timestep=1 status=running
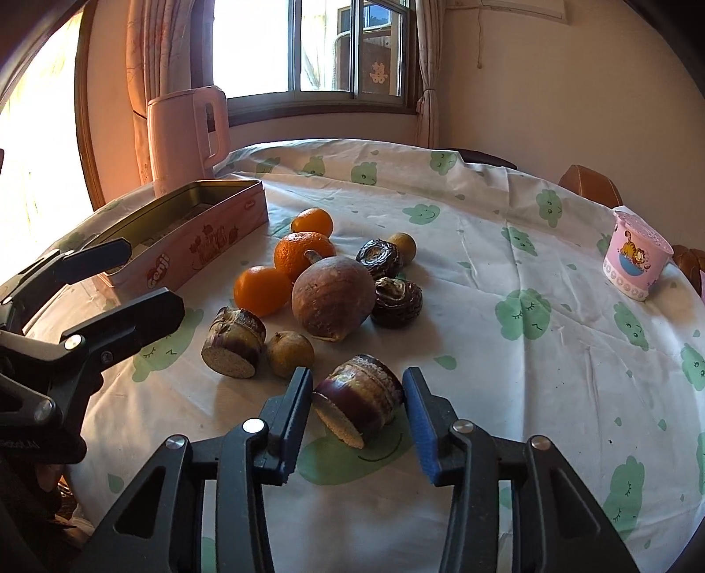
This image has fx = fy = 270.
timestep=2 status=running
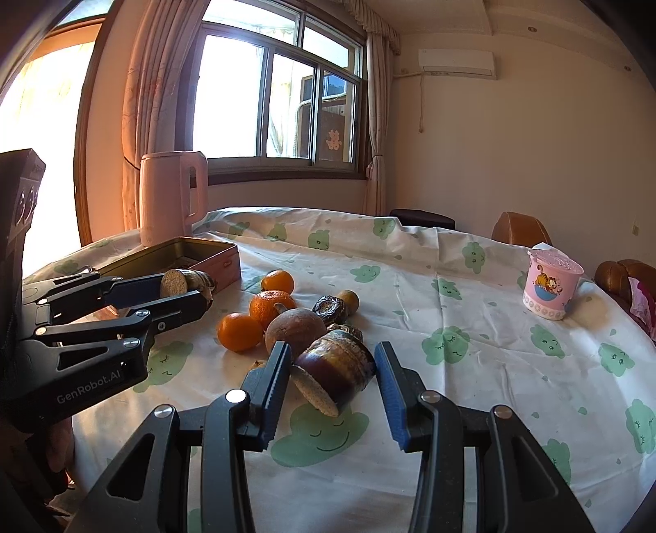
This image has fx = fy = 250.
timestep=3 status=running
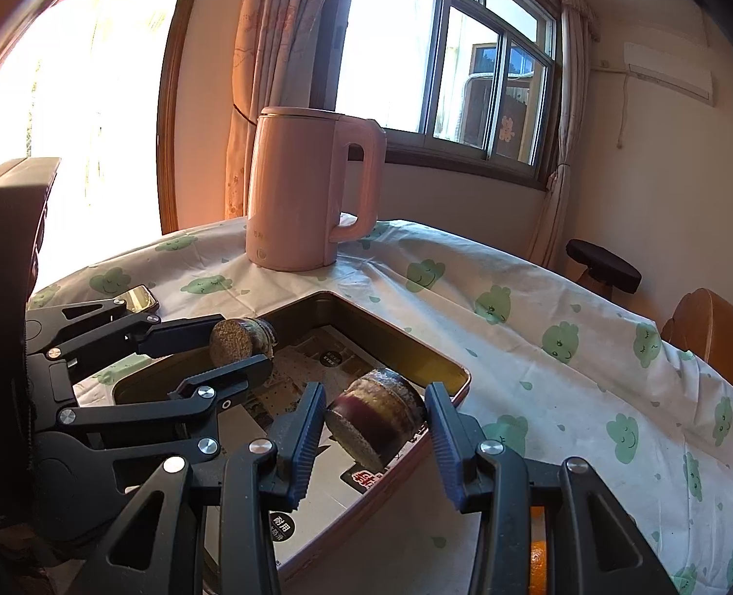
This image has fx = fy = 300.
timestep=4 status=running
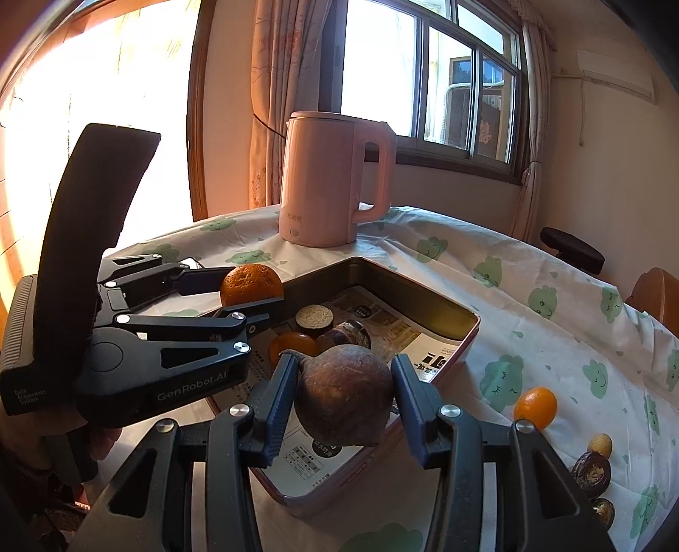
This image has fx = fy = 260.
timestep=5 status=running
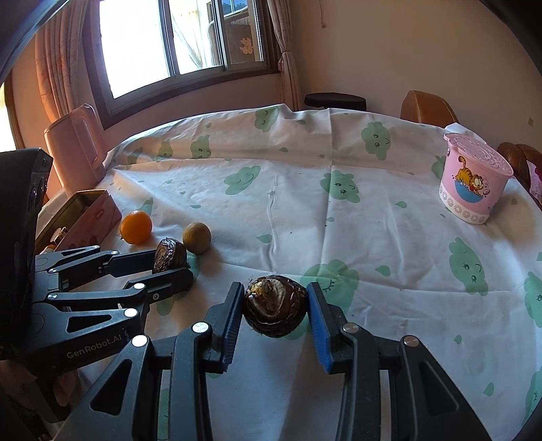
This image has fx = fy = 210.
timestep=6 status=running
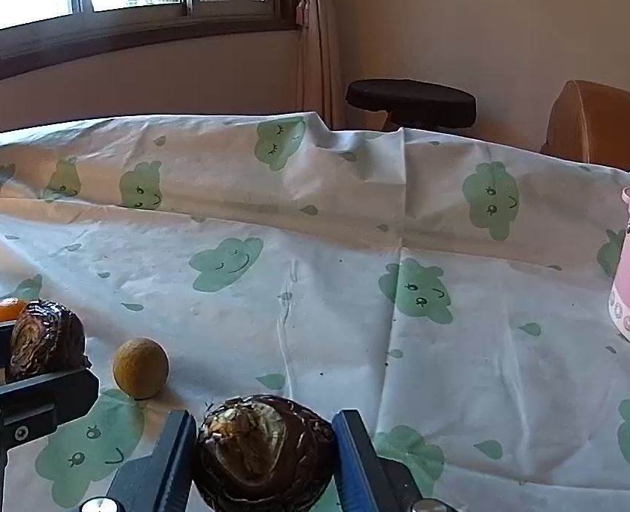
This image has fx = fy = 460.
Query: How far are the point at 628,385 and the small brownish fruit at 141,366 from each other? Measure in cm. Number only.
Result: 25.4
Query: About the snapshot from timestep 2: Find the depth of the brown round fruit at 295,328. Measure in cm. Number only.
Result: 17.5
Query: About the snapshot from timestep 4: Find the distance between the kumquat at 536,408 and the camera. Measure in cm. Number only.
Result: 13.7
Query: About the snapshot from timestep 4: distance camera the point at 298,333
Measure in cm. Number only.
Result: 19.5
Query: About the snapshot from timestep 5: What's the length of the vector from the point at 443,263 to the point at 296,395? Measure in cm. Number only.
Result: 16.2
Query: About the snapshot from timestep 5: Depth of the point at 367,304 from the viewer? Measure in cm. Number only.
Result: 12.7
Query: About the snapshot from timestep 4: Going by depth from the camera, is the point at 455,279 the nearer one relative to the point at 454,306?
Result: No.
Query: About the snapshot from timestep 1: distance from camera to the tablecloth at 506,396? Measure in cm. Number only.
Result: 12.8
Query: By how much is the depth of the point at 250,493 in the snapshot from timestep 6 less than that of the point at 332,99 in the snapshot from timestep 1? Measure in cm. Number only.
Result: 126.1
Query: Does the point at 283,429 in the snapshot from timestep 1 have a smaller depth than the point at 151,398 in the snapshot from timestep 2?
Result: Yes.
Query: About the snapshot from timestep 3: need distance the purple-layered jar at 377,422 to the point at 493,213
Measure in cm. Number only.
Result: 186.8
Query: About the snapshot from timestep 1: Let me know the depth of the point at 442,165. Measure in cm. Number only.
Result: 35.8
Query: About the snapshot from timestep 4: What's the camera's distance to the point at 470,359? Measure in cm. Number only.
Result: 21.5
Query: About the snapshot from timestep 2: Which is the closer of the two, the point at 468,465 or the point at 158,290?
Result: point at 468,465
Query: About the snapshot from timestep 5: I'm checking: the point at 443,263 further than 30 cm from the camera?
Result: No.
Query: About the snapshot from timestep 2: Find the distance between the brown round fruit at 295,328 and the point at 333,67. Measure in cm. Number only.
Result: 231.9
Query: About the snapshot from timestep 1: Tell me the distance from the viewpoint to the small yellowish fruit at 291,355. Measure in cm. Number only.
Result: 13.1
